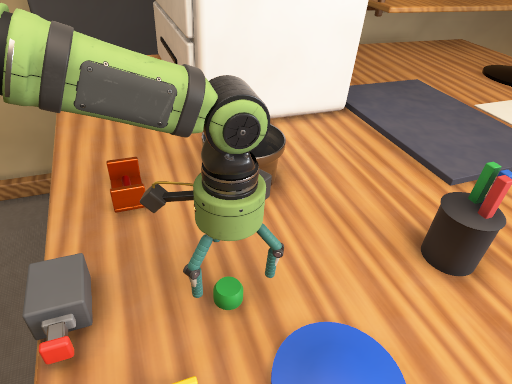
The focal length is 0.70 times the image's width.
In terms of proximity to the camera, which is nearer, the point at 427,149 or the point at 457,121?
the point at 427,149

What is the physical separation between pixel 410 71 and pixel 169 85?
139.4cm

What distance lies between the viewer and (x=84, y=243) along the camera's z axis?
24.04 inches

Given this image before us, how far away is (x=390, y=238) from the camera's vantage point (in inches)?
26.22

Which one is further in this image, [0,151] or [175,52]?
[0,151]

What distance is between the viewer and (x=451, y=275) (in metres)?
0.603

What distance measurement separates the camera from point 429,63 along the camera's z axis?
1.554 m

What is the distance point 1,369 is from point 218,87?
4.272 feet

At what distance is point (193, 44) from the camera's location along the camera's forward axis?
0.849 meters

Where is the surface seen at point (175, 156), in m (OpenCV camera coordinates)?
(-0.186, -0.082, 0.844)

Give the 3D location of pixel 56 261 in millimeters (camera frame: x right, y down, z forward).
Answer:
(-277, 97, 506)

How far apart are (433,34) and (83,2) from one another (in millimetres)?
1961

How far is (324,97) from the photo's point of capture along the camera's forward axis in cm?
104.0

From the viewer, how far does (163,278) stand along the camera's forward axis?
1.846ft

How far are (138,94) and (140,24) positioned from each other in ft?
4.573

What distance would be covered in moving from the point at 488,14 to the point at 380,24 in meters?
0.823

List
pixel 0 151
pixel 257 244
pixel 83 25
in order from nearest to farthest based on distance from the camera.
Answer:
pixel 257 244
pixel 83 25
pixel 0 151

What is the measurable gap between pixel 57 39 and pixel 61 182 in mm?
549

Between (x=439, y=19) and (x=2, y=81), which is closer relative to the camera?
(x=2, y=81)

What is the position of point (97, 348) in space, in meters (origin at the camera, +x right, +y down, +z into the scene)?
(-0.203, 0.201, 0.467)

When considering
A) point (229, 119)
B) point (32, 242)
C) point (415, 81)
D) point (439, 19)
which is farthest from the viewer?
point (439, 19)

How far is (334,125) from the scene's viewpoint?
102.3cm

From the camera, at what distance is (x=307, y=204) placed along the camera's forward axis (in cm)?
73.1
